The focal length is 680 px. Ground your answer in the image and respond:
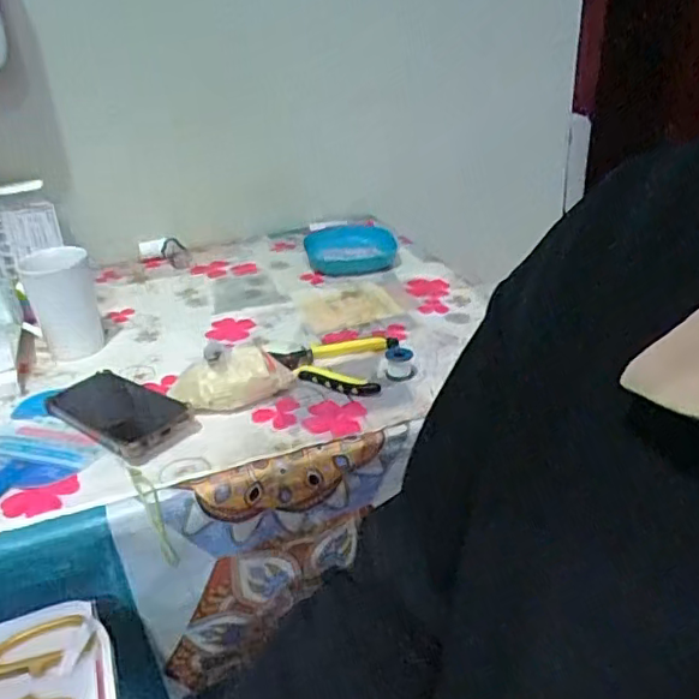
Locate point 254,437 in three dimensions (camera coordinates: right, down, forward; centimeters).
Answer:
(-9.3, 8.6, 66.3)

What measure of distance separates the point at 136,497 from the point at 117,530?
3.2 centimetres

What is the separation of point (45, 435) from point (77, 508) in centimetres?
12.0

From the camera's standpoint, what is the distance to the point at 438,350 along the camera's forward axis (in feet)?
2.616

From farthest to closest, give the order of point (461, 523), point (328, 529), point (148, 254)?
1. point (148, 254)
2. point (328, 529)
3. point (461, 523)

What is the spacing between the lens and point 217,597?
2.197 ft

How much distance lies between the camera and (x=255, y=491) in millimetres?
628

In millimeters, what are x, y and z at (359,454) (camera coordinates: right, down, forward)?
(10, 102, 662)

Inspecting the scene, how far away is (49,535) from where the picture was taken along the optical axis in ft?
1.873

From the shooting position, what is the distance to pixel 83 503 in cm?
60.2

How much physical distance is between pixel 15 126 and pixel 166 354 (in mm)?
448

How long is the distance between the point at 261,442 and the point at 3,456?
0.246m

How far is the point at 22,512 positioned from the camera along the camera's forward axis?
1.941ft

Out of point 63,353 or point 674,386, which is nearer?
point 674,386

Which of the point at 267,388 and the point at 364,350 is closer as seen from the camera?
the point at 267,388

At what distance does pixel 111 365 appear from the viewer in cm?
77.1

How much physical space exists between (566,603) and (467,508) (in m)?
0.060

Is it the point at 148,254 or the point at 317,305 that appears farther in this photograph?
the point at 148,254

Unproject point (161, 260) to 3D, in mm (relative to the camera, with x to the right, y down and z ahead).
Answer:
(-298, -142, 1082)

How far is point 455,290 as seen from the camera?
37.30 inches

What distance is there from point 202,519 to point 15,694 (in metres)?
0.198

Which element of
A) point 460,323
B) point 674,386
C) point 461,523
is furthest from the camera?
point 460,323

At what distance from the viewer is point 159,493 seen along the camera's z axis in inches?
23.86
